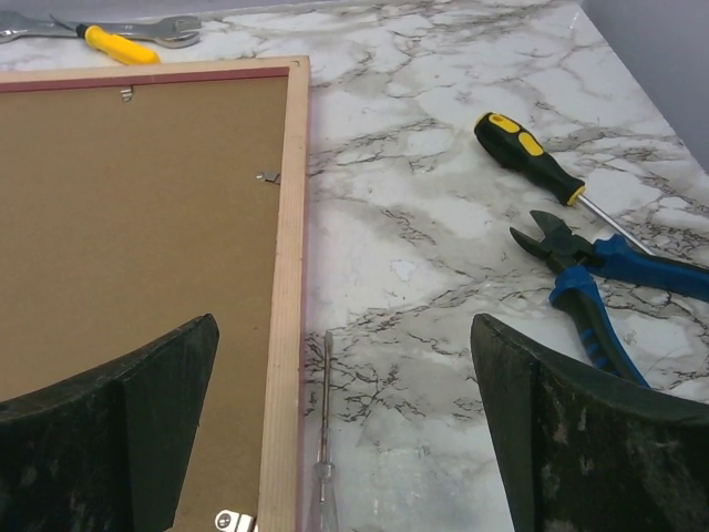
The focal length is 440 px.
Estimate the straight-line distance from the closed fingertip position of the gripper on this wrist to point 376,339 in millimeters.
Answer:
85

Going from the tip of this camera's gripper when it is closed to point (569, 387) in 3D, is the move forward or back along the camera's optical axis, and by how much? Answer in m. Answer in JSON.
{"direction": "back", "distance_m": 0.067}

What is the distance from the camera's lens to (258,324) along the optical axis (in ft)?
0.75

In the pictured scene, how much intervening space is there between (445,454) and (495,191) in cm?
17.1

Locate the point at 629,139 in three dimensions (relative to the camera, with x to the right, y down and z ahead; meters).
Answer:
(0.197, -0.094, 0.312)

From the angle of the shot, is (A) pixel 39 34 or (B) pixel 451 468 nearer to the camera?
(B) pixel 451 468

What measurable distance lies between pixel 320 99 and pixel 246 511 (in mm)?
291

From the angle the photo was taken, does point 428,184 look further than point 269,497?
Yes

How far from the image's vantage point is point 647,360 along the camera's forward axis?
220 mm

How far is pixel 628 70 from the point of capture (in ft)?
1.18

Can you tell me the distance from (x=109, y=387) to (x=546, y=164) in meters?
0.27

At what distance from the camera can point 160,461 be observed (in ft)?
0.35

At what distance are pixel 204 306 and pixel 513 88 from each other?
0.952 ft

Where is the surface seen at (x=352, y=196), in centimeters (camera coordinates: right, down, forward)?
(-0.3, -4.8, 28.7)

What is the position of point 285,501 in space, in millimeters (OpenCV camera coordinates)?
(-30, 94, 175)

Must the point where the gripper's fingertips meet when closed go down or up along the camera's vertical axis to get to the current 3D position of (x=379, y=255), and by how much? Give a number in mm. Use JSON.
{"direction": "up", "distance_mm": 28}

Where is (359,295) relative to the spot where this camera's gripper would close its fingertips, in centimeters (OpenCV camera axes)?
(0.7, -0.5, 9.7)

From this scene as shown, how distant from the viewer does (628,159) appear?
300mm

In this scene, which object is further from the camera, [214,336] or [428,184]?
[428,184]

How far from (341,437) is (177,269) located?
133 millimetres

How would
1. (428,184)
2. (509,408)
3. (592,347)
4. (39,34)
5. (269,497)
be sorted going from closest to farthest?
(509,408) < (269,497) < (592,347) < (428,184) < (39,34)

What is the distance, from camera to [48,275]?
0.25 m

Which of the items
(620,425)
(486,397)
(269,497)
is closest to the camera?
(620,425)

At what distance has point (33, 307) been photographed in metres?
0.24

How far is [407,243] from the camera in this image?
0.27 m

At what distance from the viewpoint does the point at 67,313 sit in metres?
0.24

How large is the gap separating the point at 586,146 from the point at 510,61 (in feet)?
0.38
